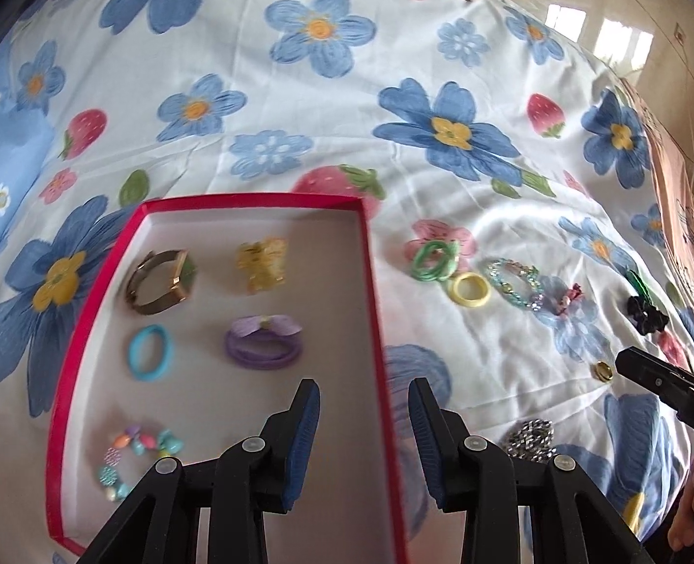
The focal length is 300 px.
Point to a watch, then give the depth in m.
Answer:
(160,283), 0.210 m

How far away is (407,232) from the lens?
31.0cm

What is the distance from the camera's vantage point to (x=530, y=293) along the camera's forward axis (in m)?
0.269

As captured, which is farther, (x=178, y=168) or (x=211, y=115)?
(x=211, y=115)

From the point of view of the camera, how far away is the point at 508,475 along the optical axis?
0.056m

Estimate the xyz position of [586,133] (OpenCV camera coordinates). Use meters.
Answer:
(0.576, -0.389, 0.505)

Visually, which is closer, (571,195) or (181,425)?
(181,425)

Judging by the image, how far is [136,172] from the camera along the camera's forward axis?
32.8cm

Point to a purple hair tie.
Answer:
[263, 347]

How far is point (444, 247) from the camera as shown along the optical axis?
275mm

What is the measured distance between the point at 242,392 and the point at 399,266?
0.176 metres

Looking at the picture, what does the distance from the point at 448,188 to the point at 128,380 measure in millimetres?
391

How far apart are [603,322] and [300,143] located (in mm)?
449

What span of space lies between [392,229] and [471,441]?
26.0cm

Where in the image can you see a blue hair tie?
(150, 352)

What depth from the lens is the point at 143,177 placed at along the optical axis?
1.067ft

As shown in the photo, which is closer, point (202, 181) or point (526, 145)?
point (202, 181)

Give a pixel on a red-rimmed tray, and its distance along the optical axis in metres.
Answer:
[374,318], 0.190 metres

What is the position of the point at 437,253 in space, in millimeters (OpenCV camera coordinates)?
(85, -28, 277)

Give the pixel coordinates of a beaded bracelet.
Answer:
(133, 458)

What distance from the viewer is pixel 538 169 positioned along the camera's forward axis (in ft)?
1.555

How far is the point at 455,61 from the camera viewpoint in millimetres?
440
